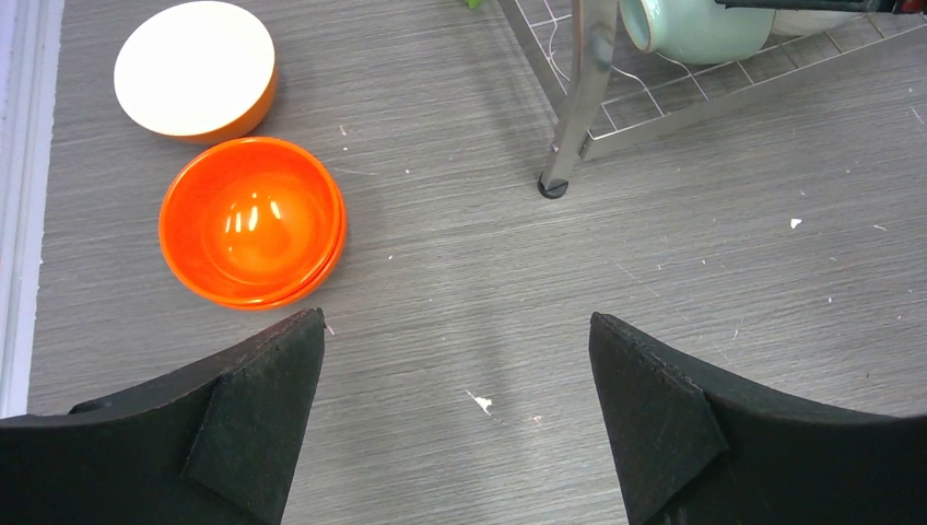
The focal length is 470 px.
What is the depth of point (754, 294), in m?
0.349
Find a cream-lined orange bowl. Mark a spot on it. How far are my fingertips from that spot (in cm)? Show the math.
Where the fingertips would meet: at (455, 322), depth ≈ 14.9 cm
Cream-lined orange bowl: at (195, 70), depth ≈ 35.1 cm
Forward = object depth − fingertip depth = 35.1 − 14.9 = 20.2 cm
Right of the fingertips ≈ -19.9 cm
Down from the fingertips ≈ -16.4 cm
Straight-line distance = √(forward² + right² + down²) = √(20.2² + (-19.9)² + (-16.4)²) = 32.8 cm
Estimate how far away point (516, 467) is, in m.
0.318
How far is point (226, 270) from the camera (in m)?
0.310
